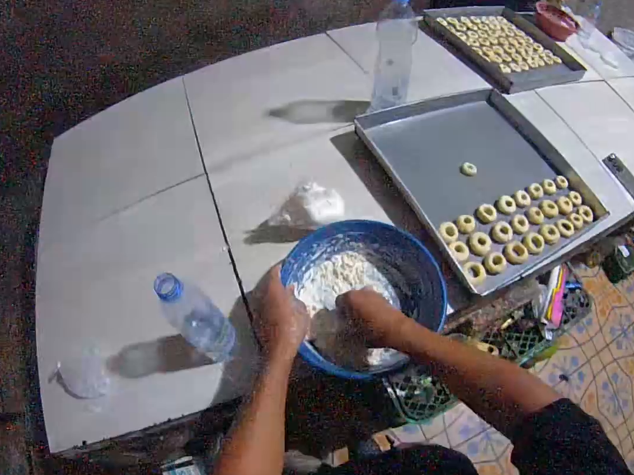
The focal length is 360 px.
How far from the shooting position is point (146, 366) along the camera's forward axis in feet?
1.808

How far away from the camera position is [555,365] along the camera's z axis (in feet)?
4.352

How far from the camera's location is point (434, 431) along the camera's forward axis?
3.949ft

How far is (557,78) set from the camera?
97.3 cm

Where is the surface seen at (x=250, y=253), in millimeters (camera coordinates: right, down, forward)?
(-127, 28, 681)

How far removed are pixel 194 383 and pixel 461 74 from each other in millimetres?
1033

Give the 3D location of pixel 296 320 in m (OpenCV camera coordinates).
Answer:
(-0.028, 0.112, 0.483)

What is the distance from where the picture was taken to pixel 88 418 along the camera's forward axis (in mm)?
500

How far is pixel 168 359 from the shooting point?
1.834ft

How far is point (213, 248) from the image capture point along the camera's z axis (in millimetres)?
683

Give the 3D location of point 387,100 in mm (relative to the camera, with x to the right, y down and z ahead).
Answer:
(164, -328, 802)

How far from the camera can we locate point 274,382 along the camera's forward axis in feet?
1.415

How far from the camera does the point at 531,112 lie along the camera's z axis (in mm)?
852

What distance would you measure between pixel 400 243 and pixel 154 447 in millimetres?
538

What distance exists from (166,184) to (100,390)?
455 mm
